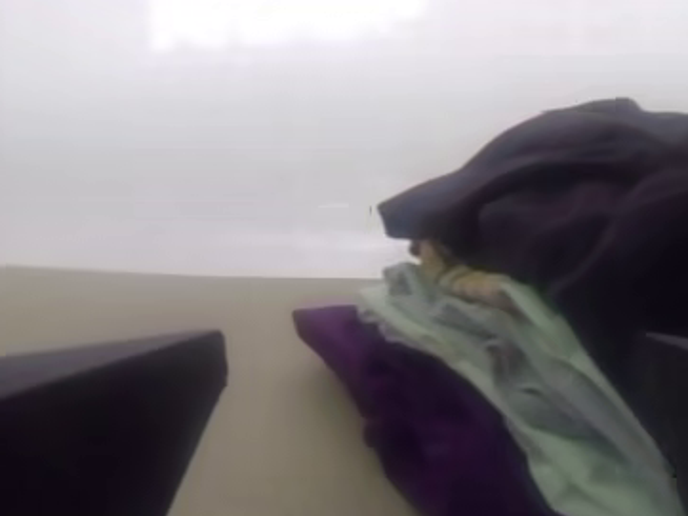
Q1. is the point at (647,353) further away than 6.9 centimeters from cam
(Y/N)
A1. Y.

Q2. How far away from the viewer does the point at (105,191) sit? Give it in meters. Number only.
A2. 0.730

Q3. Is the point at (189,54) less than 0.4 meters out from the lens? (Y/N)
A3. N.

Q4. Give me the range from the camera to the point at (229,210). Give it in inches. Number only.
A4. 27.9

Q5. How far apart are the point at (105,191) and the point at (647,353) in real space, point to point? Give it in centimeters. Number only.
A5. 71.6

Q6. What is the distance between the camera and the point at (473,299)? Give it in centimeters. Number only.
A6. 28.5

